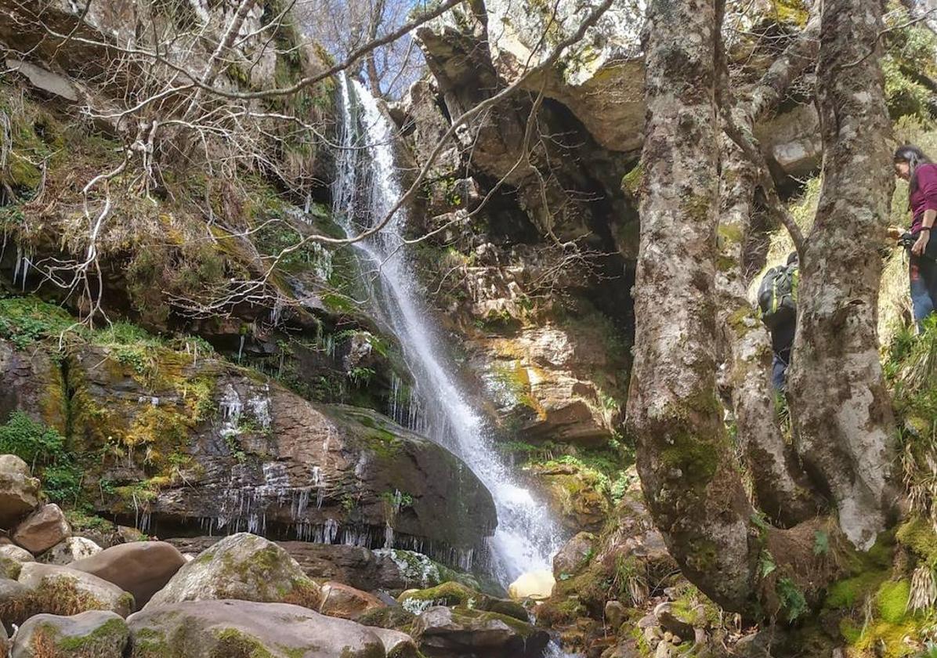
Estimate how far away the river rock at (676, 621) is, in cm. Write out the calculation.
Endpoints: (653, 611), (695, 633)
Real span ≈ 32.0 cm
Apparent span = √((695 - 653)² + (633 - 611)²) = 47 px
Focal length ≈ 660 px
Depth = focal length × real span / apparent span = 660 × 32.0 / 47 = 449.4 cm
